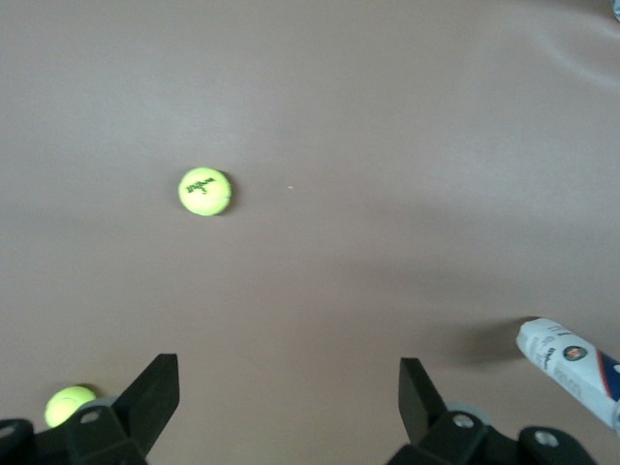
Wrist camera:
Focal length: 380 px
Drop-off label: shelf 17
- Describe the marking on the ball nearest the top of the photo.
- Dark printed lettering
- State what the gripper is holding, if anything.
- Nothing
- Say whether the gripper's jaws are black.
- Yes, the gripper's jaws are black.
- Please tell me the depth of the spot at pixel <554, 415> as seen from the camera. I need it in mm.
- about 657 millimetres
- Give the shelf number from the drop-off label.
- Shelf 17
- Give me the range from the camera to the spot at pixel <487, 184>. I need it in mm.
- about 583 millimetres
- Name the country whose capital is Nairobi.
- Kenya
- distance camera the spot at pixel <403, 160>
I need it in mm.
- about 575 millimetres
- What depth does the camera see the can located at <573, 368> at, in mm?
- about 493 millimetres
